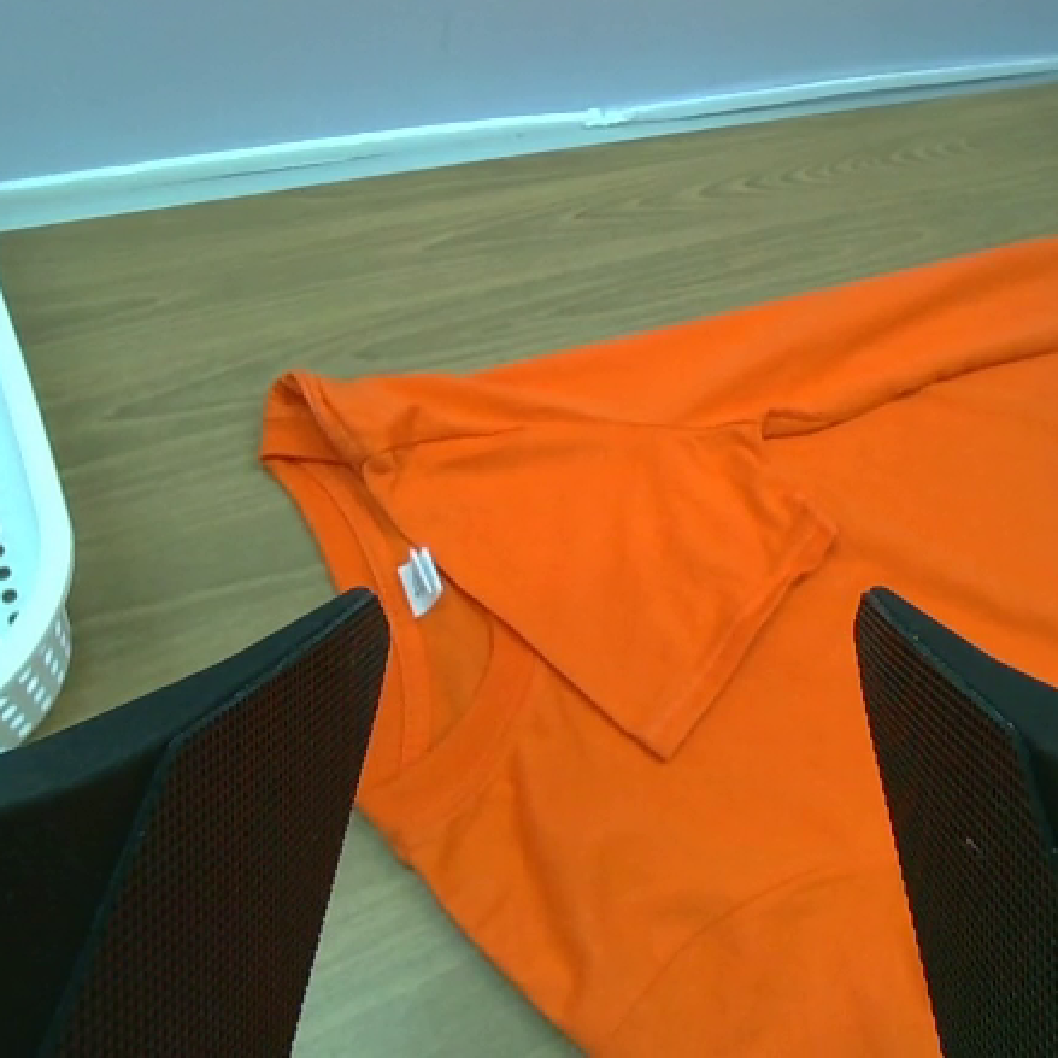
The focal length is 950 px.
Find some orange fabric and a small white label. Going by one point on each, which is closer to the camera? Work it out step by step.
Orange fabric: pixel (1025, 437), depth ≈ 55.6 cm
Small white label: pixel (420, 577), depth ≈ 42.2 cm
Depths: 42.2 < 55.6
Closer to the camera: small white label
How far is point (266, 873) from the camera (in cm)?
10.4
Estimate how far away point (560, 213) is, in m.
0.60
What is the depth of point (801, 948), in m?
0.38
